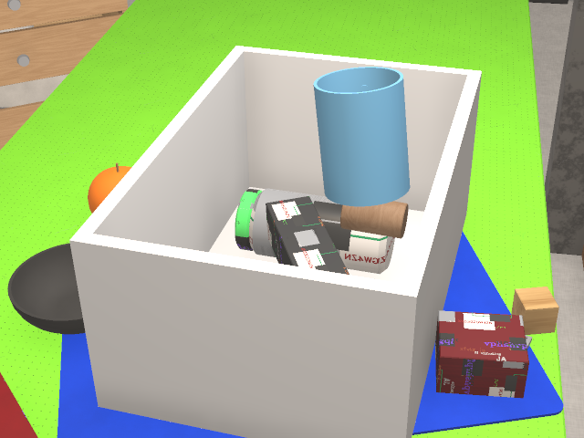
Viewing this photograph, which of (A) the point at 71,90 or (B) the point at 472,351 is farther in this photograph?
(A) the point at 71,90

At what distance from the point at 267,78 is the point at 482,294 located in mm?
318

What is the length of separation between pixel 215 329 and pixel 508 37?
921mm

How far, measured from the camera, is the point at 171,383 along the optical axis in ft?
2.458

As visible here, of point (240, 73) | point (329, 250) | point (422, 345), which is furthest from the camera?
point (240, 73)

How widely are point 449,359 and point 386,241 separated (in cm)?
15.9

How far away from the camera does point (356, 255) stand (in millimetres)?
904

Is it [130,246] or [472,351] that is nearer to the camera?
[130,246]

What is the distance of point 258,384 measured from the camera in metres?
0.722

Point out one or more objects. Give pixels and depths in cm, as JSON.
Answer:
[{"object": "block", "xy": [536, 309], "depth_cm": 84.4}, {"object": "box", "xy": [481, 354], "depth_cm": 77.7}]

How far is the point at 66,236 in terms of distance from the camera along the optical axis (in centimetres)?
100.9

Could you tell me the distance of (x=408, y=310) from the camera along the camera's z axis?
64.3 centimetres

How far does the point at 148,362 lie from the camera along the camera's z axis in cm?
74.4

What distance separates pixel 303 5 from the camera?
1.584m

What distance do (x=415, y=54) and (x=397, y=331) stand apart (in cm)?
82.5

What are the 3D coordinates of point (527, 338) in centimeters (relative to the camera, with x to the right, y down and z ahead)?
(21.3, 10.8, 84.7)

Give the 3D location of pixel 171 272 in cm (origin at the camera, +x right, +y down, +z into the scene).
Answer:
(-8.8, 3.9, 68.5)

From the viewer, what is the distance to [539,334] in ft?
2.837
